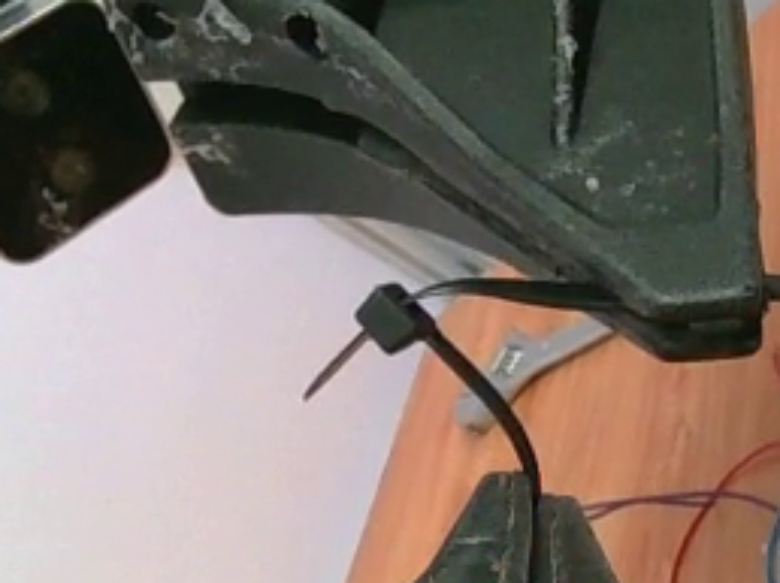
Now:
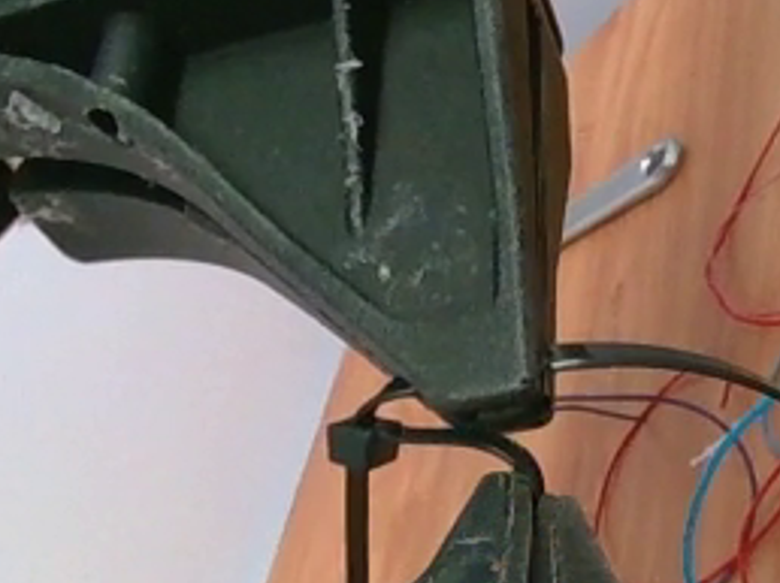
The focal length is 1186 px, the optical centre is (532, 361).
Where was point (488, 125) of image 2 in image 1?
moved
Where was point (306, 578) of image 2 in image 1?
out of view
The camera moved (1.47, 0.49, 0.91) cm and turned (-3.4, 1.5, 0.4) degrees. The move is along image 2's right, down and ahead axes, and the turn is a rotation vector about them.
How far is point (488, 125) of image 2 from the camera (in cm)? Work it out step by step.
In image 1: it moved, so can't triangulate
Depth by eye ≈ 15.8 cm
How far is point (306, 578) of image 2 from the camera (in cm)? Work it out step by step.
In image 1: out of view, so can't triangulate
Depth by eye ≈ 67.3 cm
